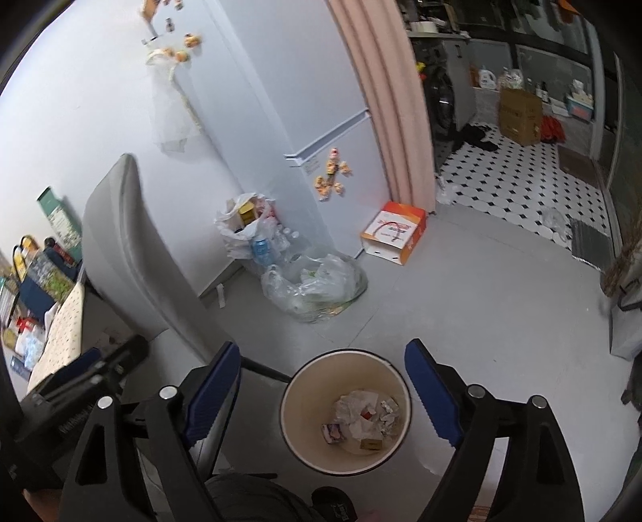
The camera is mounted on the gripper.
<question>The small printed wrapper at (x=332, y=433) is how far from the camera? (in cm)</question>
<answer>52.4 centimeters</answer>
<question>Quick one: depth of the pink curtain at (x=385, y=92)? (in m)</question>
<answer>0.716 meters</answer>
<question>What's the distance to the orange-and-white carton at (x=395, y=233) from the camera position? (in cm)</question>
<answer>101.2 centimeters</answer>
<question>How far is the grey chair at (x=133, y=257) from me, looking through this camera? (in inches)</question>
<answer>11.5 inches</answer>
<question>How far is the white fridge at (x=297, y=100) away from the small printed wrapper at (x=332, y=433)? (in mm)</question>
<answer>928 millimeters</answer>
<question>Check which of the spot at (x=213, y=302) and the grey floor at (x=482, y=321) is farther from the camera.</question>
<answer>the spot at (x=213, y=302)</answer>
